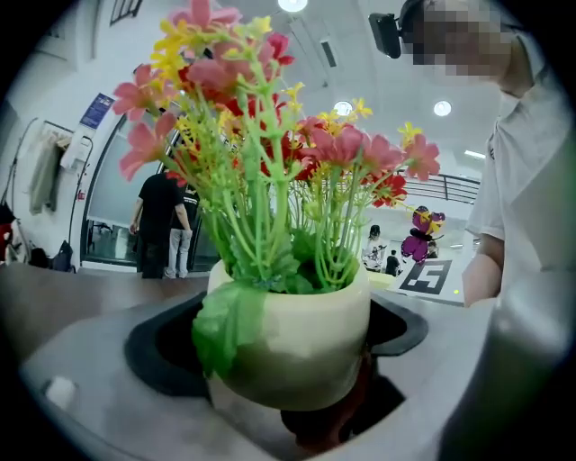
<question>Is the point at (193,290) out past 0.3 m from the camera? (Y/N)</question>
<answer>Y.</answer>
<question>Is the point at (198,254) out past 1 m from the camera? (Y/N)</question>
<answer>Y.</answer>
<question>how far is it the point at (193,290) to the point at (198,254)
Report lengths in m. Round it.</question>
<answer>2.4</answer>
